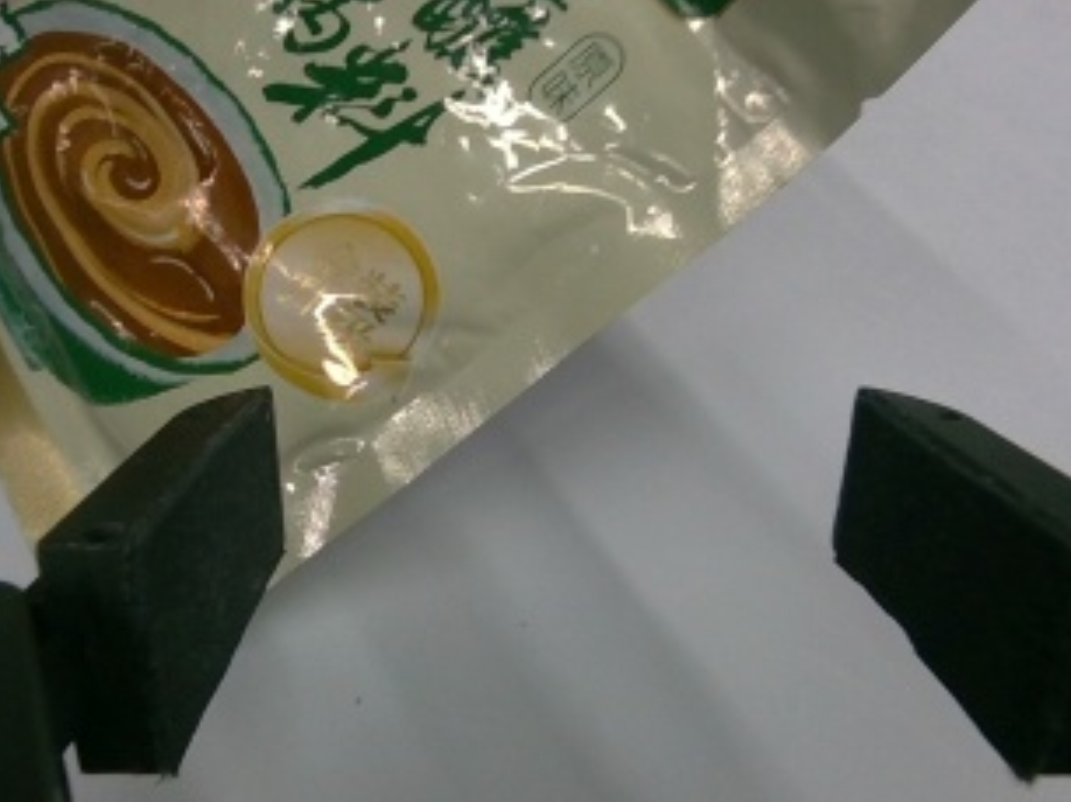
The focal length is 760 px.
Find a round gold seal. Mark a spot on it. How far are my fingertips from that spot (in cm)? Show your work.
Where the fingertips would meet: at (555, 425), depth: about 11.2 cm
Round gold seal: at (341, 306), depth: about 12.4 cm
Ahead = object depth - fingertip depth = 12.4 - 11.2 = 1.2 cm
Right of the fingertips: about -3.4 cm
Down from the fingertips: about -1.9 cm
Straight-line distance = sqrt(ahead^2 + right^2 + down^2) = sqrt(1.2^2 + (-3.4)^2 + (-1.9)^2) = 4.1 cm
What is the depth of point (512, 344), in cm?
12.4
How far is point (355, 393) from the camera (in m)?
0.125
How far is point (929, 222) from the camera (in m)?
0.207
